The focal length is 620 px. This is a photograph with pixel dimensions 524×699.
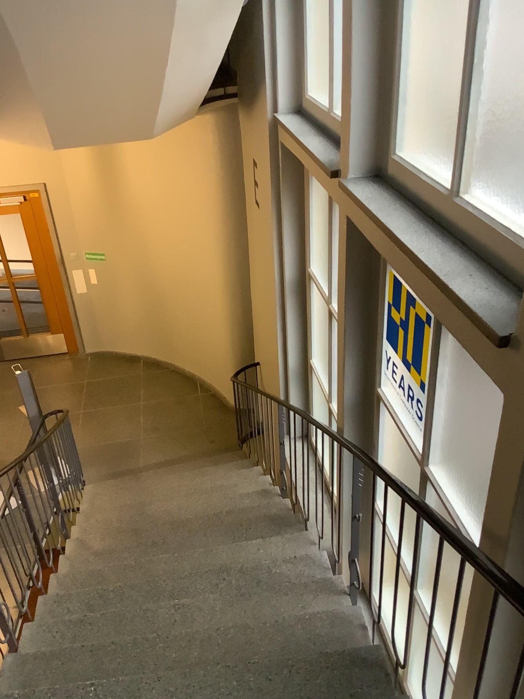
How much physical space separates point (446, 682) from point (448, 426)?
1.03 meters

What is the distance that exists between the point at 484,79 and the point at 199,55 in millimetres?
2152

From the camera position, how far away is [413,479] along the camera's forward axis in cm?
306

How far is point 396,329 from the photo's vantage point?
293 cm

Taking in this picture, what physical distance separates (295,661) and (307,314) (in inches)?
113

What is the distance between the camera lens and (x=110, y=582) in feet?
11.6

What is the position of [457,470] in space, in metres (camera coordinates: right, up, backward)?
(0.82, -0.51, -2.63)

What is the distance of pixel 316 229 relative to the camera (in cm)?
459

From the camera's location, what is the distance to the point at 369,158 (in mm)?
2840

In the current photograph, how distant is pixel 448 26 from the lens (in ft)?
7.68

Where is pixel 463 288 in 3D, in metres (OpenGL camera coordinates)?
(0.60, 0.18, -1.86)

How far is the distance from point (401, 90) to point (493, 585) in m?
2.09

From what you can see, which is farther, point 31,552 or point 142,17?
point 31,552

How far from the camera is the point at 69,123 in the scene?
13.6 ft

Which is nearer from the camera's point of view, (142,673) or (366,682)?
(366,682)

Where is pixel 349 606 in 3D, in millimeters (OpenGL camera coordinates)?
(410, -1206, -2963)

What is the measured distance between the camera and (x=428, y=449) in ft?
9.49

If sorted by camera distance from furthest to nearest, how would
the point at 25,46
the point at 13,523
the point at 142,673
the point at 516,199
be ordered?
the point at 13,523 > the point at 25,46 > the point at 142,673 > the point at 516,199

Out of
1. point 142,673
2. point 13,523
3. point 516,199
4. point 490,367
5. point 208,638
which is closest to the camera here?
point 490,367

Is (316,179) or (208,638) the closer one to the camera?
(208,638)

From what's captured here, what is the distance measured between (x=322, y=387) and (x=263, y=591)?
203 centimetres

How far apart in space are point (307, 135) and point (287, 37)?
0.88 metres

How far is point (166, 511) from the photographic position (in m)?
4.67
